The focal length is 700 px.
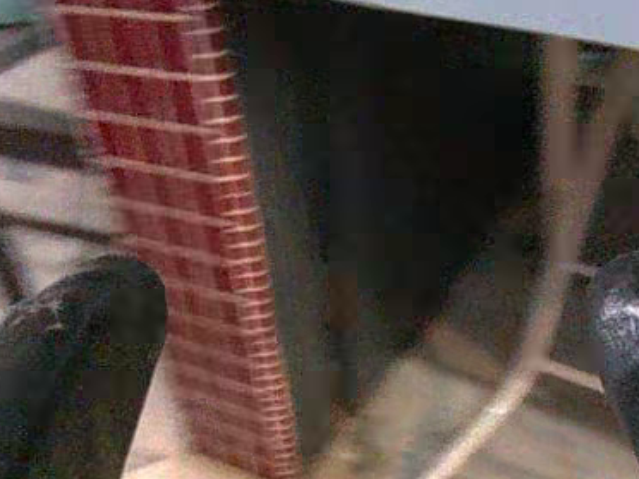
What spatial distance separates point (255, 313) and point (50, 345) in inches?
25.72

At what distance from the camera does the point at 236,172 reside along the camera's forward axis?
612 millimetres

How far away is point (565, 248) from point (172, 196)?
1.576ft

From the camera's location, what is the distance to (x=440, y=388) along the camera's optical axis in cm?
102.4

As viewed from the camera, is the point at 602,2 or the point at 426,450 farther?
the point at 426,450

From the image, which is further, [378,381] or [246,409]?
[378,381]

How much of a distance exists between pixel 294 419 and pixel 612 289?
2.595 ft

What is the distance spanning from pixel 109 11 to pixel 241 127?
0.445ft

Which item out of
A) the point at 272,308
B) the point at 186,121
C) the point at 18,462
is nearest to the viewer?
the point at 18,462

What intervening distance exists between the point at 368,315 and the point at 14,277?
0.616 m

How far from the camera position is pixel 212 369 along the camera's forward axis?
82.5 cm

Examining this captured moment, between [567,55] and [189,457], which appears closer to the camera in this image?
[567,55]

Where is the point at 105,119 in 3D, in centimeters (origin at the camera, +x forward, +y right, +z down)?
(64.3, -19.3, -10.8)

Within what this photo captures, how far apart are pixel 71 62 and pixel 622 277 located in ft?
1.986

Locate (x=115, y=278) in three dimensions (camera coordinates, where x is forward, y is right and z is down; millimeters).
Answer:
(86, -25, 5)

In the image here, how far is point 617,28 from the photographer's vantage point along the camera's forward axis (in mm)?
363

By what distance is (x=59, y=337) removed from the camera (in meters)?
0.071

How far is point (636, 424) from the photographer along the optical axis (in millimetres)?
84

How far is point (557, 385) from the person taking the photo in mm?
1006

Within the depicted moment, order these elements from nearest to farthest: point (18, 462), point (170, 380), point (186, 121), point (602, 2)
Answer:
point (18, 462)
point (602, 2)
point (186, 121)
point (170, 380)

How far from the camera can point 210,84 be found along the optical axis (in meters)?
0.560

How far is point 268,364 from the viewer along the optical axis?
0.770 m

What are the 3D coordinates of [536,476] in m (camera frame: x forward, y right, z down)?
(0.902, 0.280, 0.307)
